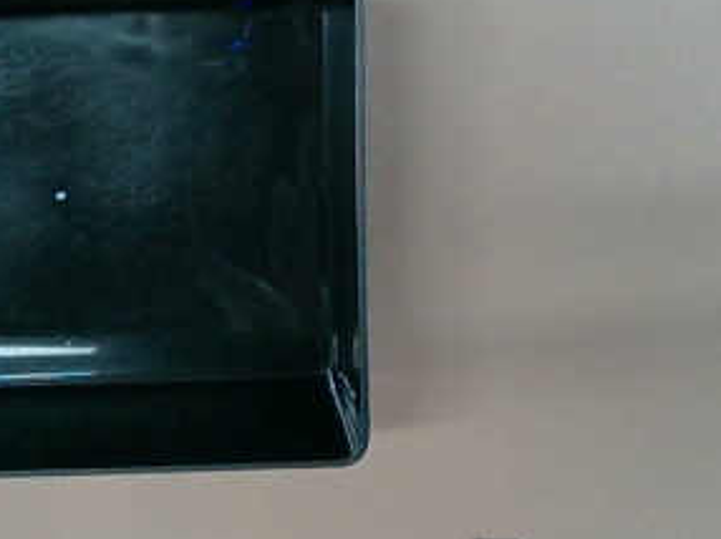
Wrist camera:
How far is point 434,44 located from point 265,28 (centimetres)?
Approximately 9.4 cm.
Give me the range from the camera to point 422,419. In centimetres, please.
Approximately 59.6 cm.
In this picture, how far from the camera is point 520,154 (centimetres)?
Approximately 56.1 cm.
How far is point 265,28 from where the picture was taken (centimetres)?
Approximately 52.7 cm.
